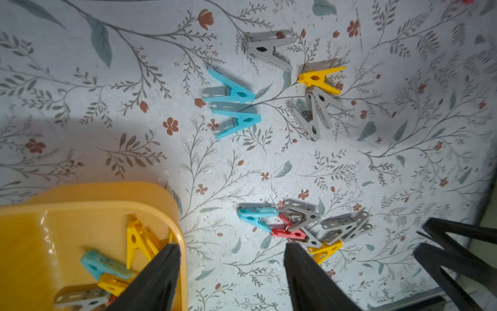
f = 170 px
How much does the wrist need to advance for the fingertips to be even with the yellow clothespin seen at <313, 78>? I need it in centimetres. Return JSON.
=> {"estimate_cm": 16.6}
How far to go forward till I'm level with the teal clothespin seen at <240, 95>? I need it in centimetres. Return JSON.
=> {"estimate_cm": 13.8}
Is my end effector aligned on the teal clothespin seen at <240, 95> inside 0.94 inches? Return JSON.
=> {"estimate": false}
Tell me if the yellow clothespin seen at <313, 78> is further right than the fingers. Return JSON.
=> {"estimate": true}
